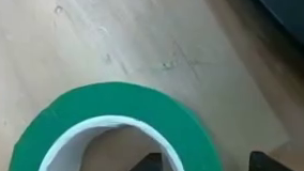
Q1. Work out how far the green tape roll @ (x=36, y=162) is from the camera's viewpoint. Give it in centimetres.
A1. That's 10 centimetres.

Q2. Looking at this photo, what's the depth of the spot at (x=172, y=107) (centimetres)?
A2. I'd say 10 centimetres.

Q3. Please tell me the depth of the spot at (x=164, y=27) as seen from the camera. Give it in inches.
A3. Depth: 5 inches.

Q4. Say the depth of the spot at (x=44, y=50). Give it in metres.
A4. 0.13 metres from the camera.

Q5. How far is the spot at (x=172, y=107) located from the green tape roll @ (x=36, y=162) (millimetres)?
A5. About 43 millimetres.

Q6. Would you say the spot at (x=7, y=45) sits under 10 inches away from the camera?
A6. yes

